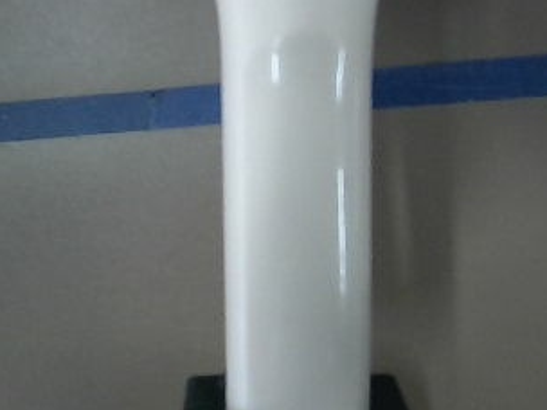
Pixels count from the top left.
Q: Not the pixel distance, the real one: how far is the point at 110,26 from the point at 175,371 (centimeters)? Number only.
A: 9.6
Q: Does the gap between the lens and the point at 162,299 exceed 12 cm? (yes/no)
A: yes
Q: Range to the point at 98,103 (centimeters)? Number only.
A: 18.7
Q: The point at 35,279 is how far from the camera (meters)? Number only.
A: 0.211
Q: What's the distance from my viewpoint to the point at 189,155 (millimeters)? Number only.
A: 194
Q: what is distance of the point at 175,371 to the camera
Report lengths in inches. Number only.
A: 8.9
